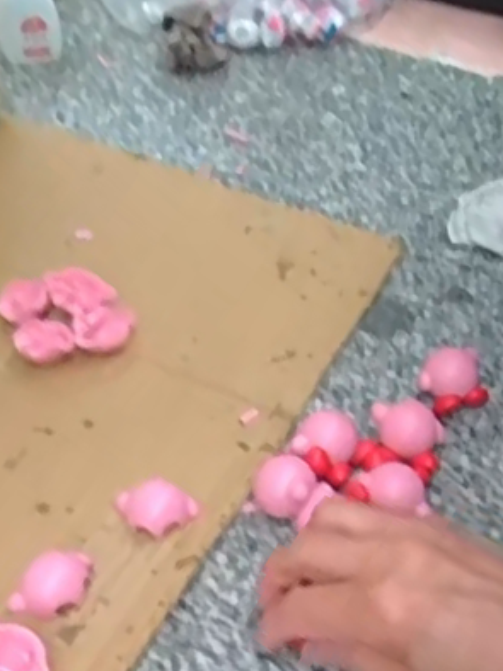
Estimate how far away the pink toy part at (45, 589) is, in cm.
41.2
